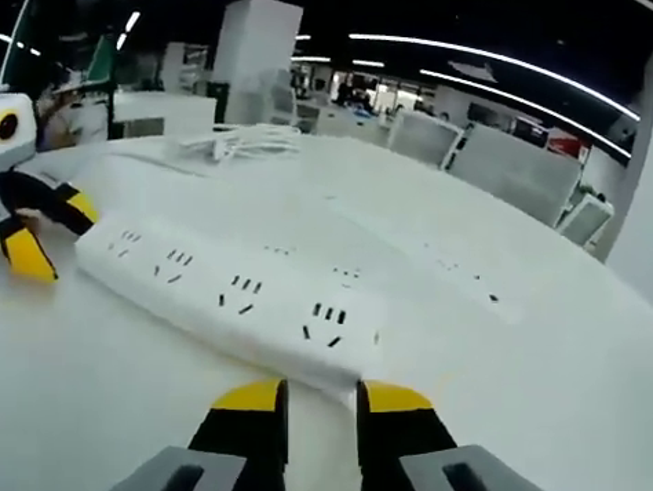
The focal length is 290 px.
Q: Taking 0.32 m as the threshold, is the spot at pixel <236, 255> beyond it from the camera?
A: No.
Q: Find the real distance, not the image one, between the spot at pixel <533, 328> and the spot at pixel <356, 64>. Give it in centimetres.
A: Just about 527.4 cm.
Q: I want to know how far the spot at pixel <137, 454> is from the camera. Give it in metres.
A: The camera is 0.077 m from the spot at pixel <137, 454>.
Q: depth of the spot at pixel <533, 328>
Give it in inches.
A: 8.5 in.
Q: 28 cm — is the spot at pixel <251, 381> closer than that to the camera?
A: Yes.
